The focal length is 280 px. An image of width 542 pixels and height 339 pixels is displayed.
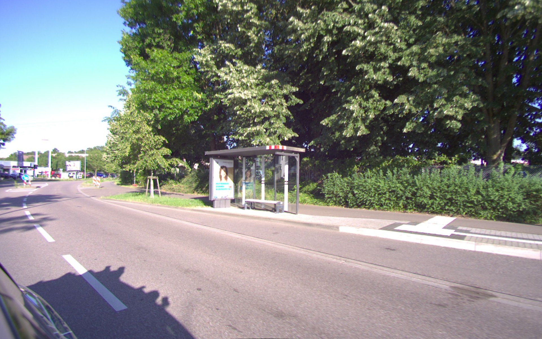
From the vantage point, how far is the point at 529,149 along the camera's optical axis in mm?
13109

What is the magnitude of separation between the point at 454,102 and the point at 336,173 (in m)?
5.45

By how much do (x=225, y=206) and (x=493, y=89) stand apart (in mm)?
12218

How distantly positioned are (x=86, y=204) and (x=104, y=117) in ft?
16.4

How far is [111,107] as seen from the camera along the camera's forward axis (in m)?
14.5

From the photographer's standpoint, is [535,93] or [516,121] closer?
[535,93]

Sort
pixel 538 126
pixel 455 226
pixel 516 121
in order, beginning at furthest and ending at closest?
pixel 538 126
pixel 516 121
pixel 455 226

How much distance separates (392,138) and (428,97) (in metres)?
4.76

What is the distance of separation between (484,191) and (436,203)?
1448 millimetres

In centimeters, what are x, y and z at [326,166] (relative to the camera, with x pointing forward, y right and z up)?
(1513, 321, 9)

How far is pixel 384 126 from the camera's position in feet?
44.2

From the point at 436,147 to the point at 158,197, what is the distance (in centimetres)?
1638

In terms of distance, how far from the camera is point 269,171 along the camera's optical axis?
58.2 ft

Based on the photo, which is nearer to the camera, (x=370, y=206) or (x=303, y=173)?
(x=370, y=206)

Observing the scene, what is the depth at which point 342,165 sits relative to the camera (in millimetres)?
14316

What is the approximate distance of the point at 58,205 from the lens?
15102mm

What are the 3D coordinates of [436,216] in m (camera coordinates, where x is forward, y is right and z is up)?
(10.13, 6.10, -1.66)

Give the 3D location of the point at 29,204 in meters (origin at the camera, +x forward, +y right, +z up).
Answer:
(15.17, -12.77, -1.87)

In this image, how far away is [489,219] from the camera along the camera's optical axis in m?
9.20

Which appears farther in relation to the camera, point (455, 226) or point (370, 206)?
point (370, 206)

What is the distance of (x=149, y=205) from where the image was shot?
14.4 meters

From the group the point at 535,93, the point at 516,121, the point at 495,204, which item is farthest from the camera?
the point at 516,121

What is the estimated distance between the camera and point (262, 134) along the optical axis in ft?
40.0
